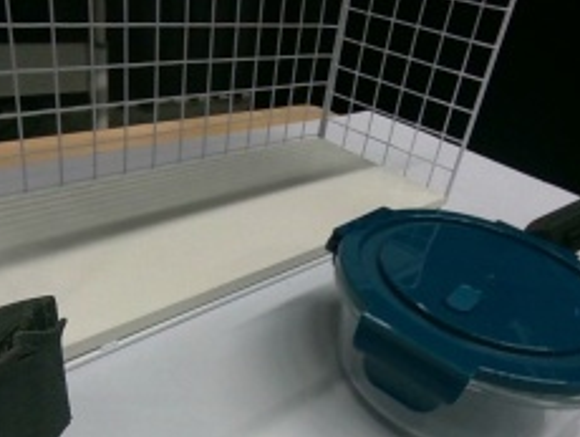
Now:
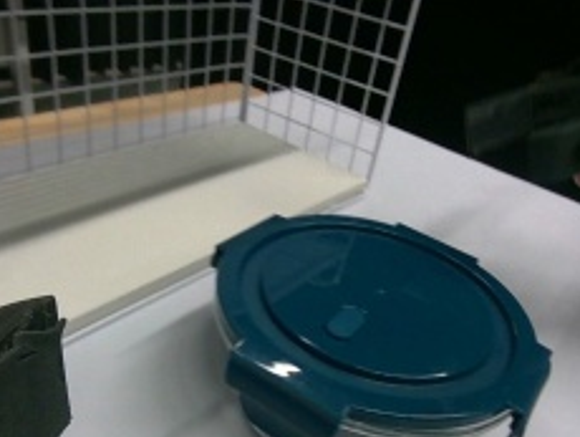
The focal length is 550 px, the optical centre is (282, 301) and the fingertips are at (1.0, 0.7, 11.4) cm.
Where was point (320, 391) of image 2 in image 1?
[448, 353]
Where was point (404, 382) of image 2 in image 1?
[523, 353]
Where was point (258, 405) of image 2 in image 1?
[384, 367]
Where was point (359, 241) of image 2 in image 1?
[465, 233]
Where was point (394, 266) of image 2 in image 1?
[501, 256]
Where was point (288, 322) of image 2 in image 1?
[409, 295]
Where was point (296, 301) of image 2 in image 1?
[414, 279]
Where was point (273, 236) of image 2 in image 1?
[385, 224]
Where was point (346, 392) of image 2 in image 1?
[472, 355]
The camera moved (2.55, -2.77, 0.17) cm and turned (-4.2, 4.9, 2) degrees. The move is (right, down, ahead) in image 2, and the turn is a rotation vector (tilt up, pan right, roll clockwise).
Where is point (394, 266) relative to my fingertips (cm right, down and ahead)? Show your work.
Same point in image 1: (501, 256)
Lens distortion: small
Without the rotation = (501, 256) rotated by (4.2, -4.9, -2) degrees = (448, 210)
Parallax in y = 210 − 266 = -56 px
Pixels from centre = 210 − 301 = -91 px
Depth = (focal length × move down − pixels from centre × move ahead) / parallax = (550 × (-2.77) − (-91) × 0.17) / (-56) = (-1523.5 − (-15.47)) / (-56) = -1508.03 / (-56) = 26.9 cm
Right of the camera = (x − centre x) × depth / focal length = (394 − 282) × 26.9 / 550 = 5.5 cm
Down from the camera = (y − centre y) × depth / focal length = (266 − 301) × 26.9 / 550 = -1.7 cm
From the fingertips = (right, down, depth) − fingertips = (5.5, -1.7, 26.9) − (1.0, 0.7, 11.4) = (4.5, -2.4, 15.5) cm
Between the fingers? no
